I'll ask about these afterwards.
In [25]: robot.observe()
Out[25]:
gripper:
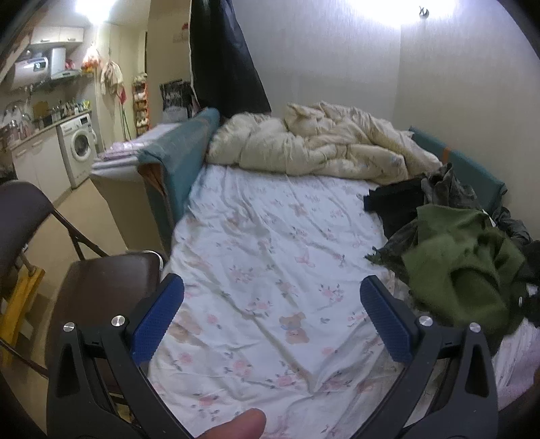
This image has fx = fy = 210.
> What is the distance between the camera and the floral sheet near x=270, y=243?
The floral sheet near x=270, y=243 sits about 0.492 m away.
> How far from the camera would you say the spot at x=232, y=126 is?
0.947 m.
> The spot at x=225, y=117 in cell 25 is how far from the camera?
The depth is 1.097 m.
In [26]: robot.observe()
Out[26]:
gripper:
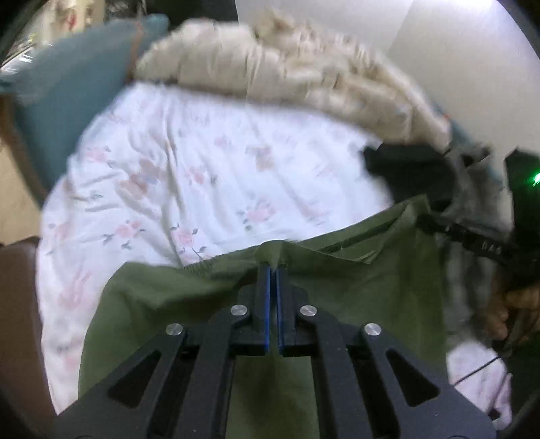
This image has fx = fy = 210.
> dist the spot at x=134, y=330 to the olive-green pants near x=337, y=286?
Around 0.154 m, point to point.
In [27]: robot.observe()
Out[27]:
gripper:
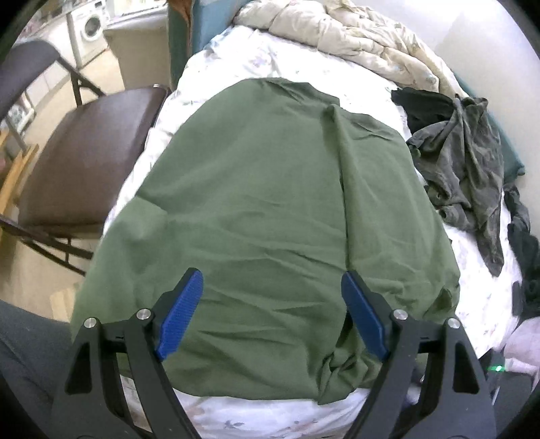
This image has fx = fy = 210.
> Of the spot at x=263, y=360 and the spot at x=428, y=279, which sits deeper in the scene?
the spot at x=428, y=279
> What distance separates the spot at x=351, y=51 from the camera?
Estimated at 0.534 m.
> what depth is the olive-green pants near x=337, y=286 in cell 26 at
The olive-green pants near x=337, y=286 in cell 26 sits about 0.142 m away.
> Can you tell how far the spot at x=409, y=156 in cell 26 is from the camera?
Its depth is about 0.335 m.
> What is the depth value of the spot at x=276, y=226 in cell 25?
The spot at x=276, y=226 in cell 25 sits about 0.544 m away.
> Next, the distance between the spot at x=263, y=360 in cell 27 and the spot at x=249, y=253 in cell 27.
About 0.109 m, straight-line.
